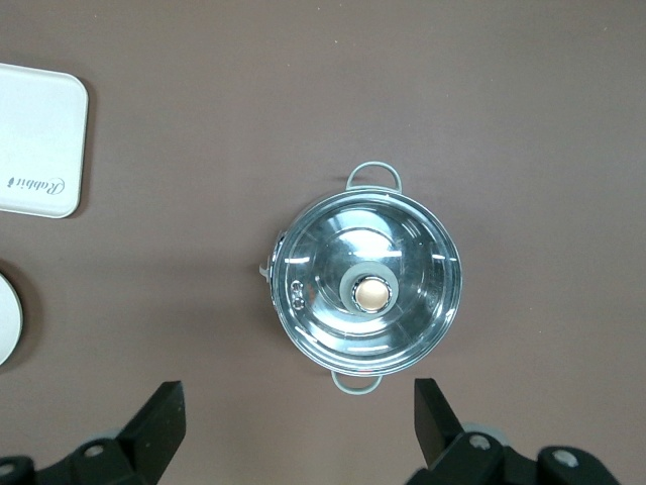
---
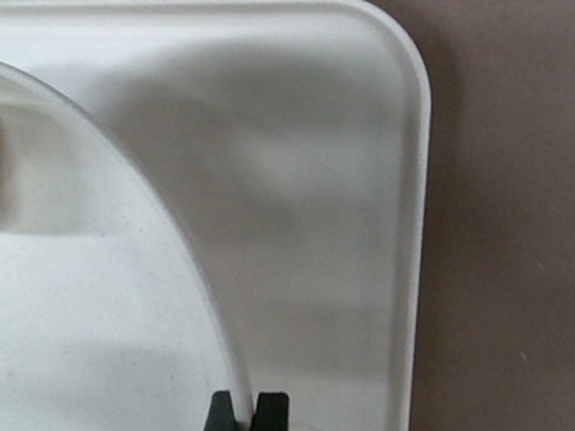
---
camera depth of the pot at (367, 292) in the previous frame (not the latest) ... 0.448 m
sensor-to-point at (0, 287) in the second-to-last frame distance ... 0.614 m
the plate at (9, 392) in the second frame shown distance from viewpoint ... 0.231 m
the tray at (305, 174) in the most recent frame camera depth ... 0.221 m
